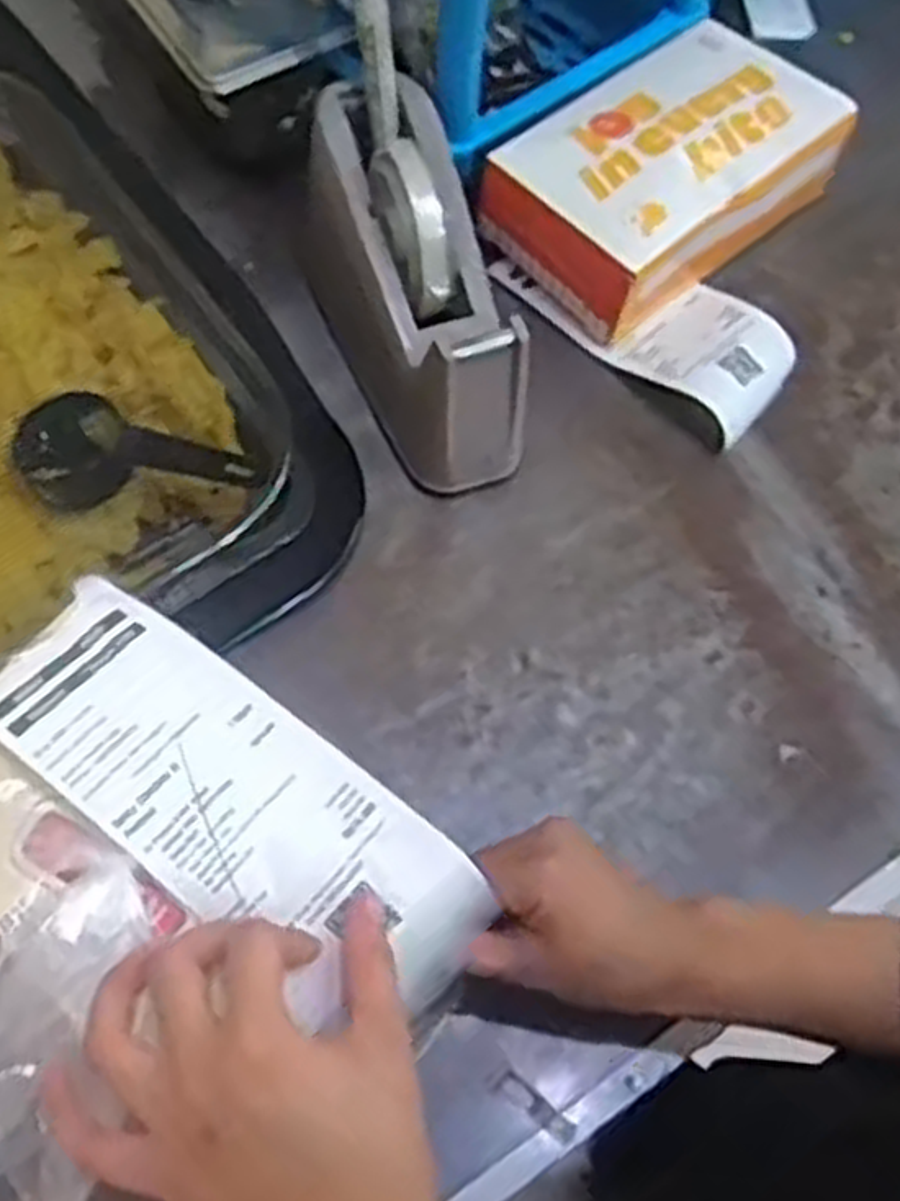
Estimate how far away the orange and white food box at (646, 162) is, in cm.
65.7
